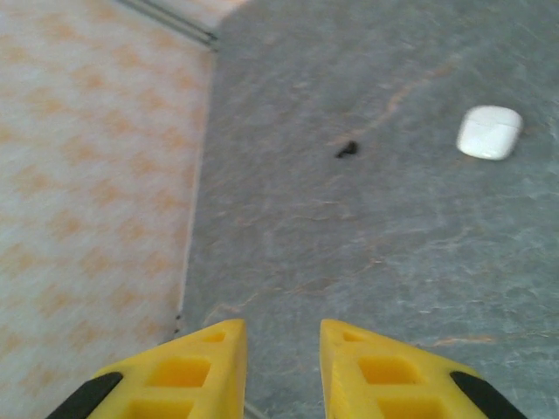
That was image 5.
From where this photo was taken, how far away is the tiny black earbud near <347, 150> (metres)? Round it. About 0.43 m.
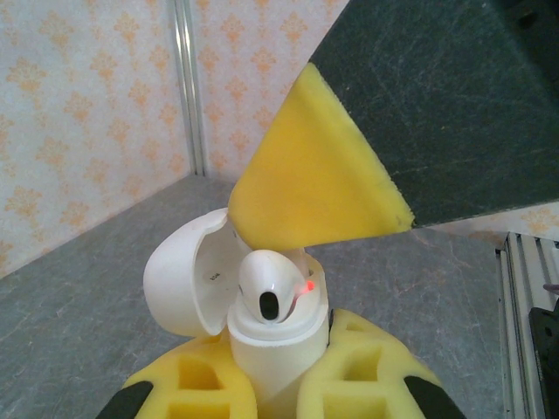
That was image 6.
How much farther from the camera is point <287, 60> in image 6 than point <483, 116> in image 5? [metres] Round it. 0.41 m.
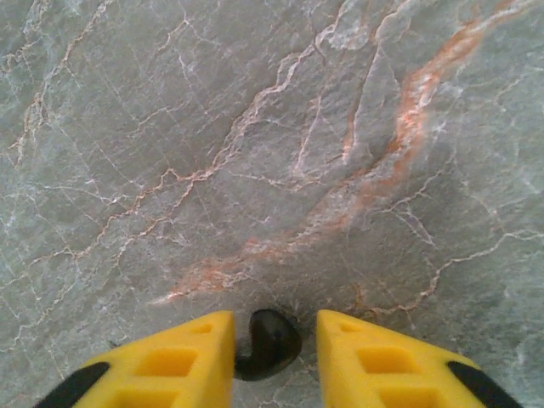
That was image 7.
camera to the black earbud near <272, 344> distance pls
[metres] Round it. About 0.09 m.
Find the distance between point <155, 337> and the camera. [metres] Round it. About 0.07 m.
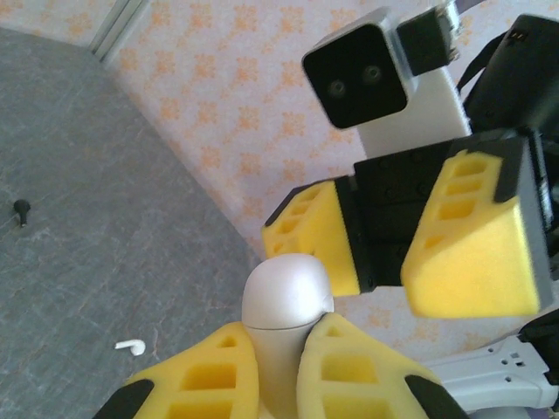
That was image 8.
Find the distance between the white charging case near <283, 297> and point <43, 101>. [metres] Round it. About 0.60 m.
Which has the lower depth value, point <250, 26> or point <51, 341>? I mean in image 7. Point <250, 26>.
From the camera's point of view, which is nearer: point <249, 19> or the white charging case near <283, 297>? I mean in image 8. The white charging case near <283, 297>.
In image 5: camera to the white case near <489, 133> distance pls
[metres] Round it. About 0.30 m.
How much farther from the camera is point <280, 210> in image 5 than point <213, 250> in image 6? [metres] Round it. 0.44 m.
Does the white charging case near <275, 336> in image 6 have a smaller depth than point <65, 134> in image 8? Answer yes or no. Yes.
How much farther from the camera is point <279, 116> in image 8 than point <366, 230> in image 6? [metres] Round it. 0.62 m.
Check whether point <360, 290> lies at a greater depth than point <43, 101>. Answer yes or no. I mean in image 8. No.
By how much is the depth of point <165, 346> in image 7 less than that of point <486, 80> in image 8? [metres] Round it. 0.13 m.
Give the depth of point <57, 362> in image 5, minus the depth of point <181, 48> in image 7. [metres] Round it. 0.53 m.
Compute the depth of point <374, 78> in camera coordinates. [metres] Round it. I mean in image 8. About 0.15 m.
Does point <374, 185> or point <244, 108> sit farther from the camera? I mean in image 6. Point <244, 108>.
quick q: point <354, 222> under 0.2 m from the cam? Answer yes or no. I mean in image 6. Yes.
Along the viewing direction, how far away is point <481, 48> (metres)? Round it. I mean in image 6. About 0.05 m.
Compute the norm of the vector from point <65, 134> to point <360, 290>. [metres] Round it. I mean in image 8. About 0.52 m.
